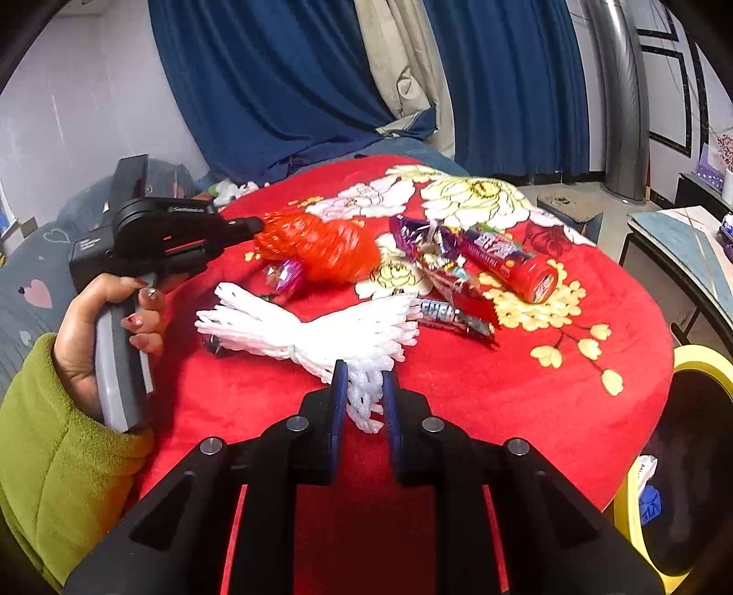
- pixel (x=441, y=277) vs pixel (x=364, y=264) farther: pixel (x=364, y=264)
- pixel (x=328, y=478) depth from viewpoint (cm): 6.3
- sensor-to-pixel (x=218, y=91) distance (cm): 110.1
- measured depth of pixel (x=318, y=509) (cm): 10.7
- which nearer pixel (x=199, y=100) or pixel (x=596, y=294): pixel (x=596, y=294)
- pixel (x=199, y=100) to pixel (x=318, y=509) dist (cm): 185.4
